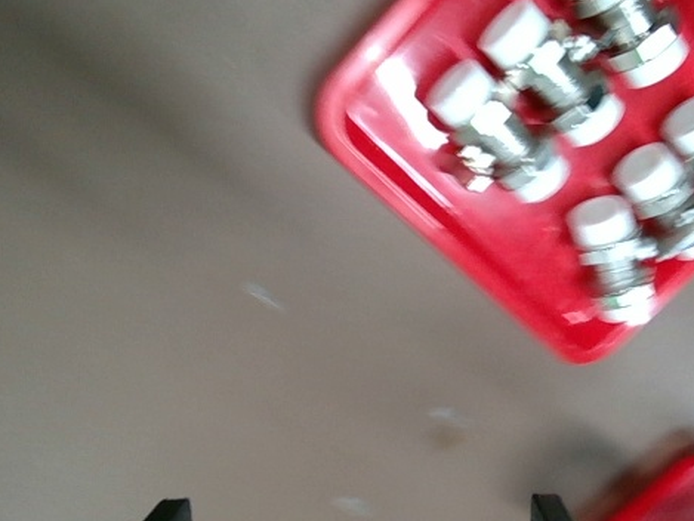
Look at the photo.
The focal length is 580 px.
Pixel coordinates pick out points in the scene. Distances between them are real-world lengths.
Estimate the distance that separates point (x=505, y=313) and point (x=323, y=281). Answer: 163 mm
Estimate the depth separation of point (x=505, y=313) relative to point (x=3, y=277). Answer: 80 mm
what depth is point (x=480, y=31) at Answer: 384 mm
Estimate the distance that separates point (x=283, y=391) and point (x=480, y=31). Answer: 314 mm
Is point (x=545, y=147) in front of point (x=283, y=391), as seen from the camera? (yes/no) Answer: Yes
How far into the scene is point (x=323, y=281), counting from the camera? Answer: 446 mm
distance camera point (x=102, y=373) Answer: 448 mm
